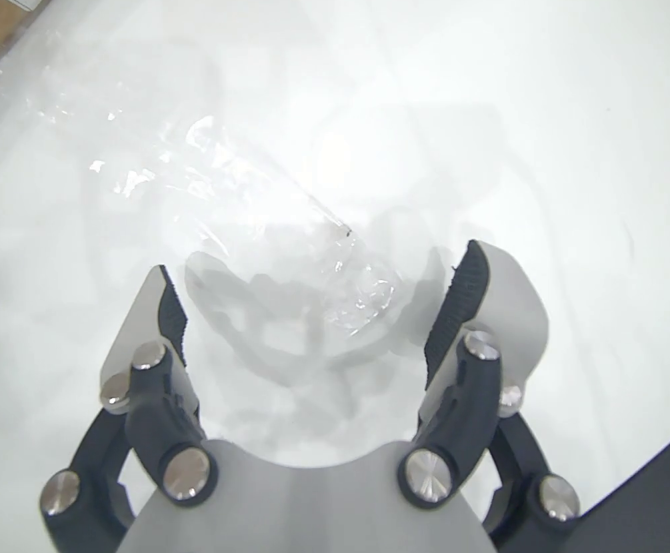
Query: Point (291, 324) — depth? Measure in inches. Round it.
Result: ~5 in.
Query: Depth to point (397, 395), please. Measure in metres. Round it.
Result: ~0.14 m.
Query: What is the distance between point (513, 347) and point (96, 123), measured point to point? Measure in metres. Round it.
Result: ~0.17 m.
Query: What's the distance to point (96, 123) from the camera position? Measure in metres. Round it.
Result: ~0.12 m.
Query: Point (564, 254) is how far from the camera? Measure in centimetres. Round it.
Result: ~13 cm.
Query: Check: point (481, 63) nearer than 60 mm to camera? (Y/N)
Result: N.
